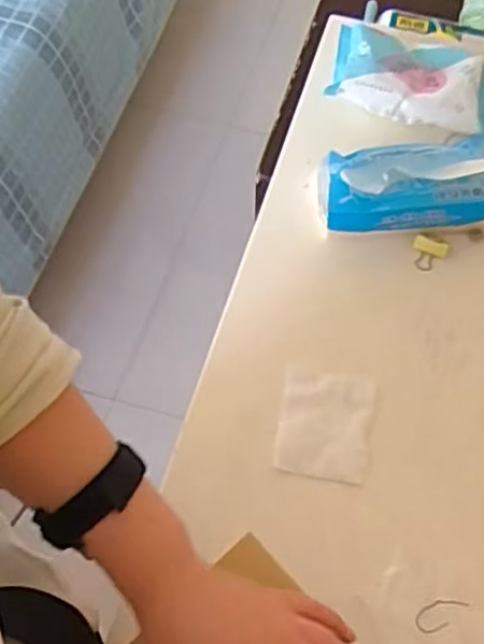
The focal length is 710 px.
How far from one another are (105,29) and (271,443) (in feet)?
3.569

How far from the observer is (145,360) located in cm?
133.1

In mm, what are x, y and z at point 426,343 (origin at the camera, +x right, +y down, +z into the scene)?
(166, 19, 630)

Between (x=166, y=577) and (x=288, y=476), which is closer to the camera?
(x=166, y=577)

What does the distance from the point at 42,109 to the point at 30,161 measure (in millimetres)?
95

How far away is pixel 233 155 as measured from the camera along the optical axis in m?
1.732

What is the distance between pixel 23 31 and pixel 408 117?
805 millimetres

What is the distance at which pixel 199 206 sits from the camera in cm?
176.8

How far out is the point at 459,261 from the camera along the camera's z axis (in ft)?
2.212

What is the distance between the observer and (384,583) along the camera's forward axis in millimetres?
536

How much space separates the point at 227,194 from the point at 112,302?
41.3 centimetres

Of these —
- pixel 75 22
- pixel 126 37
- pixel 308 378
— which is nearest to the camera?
pixel 308 378

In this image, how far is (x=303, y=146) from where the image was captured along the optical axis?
72.5cm

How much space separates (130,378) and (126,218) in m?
0.585

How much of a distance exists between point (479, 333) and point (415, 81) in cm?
28.0

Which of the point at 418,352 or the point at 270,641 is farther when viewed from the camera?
the point at 418,352

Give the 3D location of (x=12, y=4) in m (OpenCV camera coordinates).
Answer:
(-0.405, -0.560, 1.258)

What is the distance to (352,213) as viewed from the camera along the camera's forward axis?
0.650 m

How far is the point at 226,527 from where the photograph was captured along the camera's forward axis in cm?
56.3

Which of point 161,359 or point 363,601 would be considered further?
point 161,359

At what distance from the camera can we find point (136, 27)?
58.54 inches

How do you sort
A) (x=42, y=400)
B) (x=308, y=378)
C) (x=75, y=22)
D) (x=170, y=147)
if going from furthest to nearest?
1. (x=170, y=147)
2. (x=75, y=22)
3. (x=308, y=378)
4. (x=42, y=400)

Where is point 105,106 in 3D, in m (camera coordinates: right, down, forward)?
(-0.274, -0.434, 1.436)
